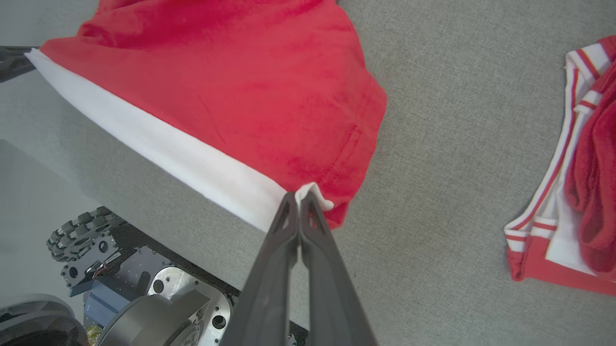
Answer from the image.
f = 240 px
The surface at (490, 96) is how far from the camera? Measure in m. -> 0.179 m.
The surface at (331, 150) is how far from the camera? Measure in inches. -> 7.2 in.
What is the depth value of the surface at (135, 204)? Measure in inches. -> 9.7 in.
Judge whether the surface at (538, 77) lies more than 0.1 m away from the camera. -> Yes.
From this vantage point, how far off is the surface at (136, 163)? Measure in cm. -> 23.8 cm.
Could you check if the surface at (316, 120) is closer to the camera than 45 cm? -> Yes.
